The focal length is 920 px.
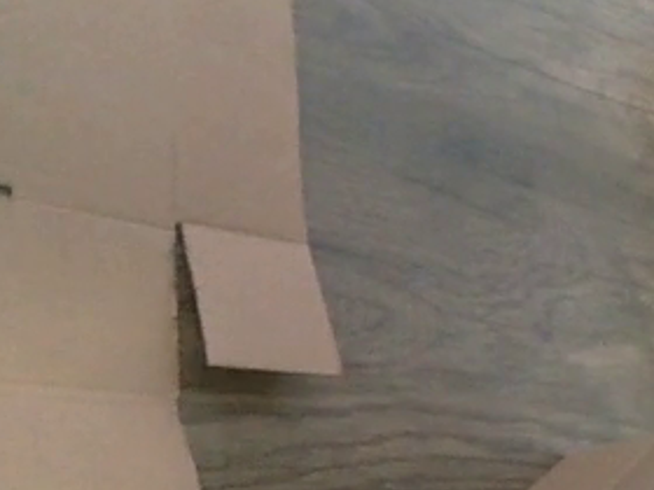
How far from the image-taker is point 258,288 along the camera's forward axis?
1.118ft

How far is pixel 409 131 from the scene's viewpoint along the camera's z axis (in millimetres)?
434

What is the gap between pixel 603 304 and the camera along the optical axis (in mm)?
492

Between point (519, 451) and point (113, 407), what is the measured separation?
0.201 m

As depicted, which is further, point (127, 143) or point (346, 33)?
point (346, 33)

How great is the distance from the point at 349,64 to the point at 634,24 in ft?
0.940

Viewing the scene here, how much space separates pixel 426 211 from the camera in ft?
1.386

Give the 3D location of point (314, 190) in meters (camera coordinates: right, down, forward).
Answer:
(-0.006, -0.023, 0.382)

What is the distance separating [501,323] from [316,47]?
15.4 cm

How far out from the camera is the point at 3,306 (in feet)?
0.912

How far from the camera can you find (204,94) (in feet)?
1.172

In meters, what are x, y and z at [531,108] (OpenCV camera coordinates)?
(0.112, -0.075, 0.507)

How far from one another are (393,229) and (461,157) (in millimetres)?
69

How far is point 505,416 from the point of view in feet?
1.358

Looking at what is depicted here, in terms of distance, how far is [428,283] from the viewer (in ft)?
1.340

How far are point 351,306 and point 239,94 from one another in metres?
0.097

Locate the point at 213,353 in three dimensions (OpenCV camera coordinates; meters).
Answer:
(-0.039, 0.037, 0.310)

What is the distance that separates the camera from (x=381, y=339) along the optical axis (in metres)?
0.380

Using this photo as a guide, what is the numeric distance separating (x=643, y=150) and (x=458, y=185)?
0.187 metres
